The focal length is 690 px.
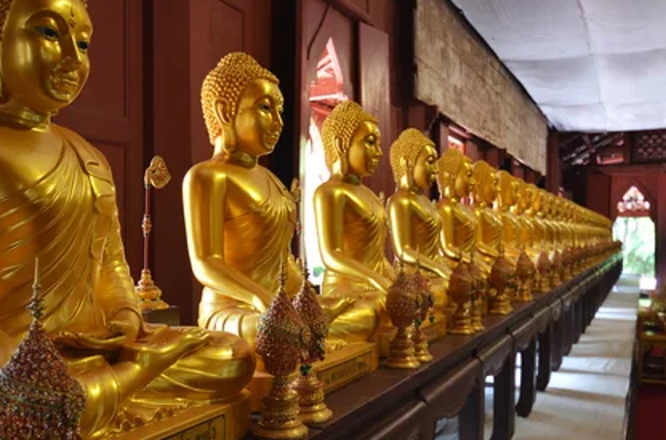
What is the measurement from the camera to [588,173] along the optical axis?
1913 centimetres

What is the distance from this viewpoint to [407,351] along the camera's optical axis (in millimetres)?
2117

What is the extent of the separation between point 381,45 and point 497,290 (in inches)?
109

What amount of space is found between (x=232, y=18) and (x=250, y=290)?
2230 mm

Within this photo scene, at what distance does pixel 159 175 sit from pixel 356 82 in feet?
9.60

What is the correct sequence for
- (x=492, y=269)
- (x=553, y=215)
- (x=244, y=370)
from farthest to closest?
(x=553, y=215), (x=492, y=269), (x=244, y=370)

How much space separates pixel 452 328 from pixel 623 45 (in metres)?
6.48

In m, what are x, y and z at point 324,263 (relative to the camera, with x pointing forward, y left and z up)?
(2.74, 0.03, -0.17)

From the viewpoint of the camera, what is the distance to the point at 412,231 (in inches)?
131

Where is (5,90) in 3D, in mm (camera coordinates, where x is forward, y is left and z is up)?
(1337, 617, 244)

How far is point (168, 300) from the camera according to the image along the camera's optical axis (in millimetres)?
3100

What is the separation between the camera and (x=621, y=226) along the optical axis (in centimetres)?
1925

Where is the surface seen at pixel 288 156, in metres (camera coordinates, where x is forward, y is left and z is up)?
(4.21, 0.26, 0.39)

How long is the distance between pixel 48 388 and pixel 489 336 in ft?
7.27

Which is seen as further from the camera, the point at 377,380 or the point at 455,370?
the point at 455,370

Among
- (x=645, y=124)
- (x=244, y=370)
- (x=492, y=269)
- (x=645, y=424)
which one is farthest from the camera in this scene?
(x=645, y=124)

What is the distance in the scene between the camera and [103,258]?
5.16ft

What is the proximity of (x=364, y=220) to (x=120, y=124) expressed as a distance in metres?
1.12

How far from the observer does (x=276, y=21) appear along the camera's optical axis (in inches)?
165

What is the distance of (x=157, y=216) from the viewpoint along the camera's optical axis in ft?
10.2

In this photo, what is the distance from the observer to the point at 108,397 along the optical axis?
1.16 meters

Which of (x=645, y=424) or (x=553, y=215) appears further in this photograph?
(x=553, y=215)

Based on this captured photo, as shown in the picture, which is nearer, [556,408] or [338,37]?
[556,408]
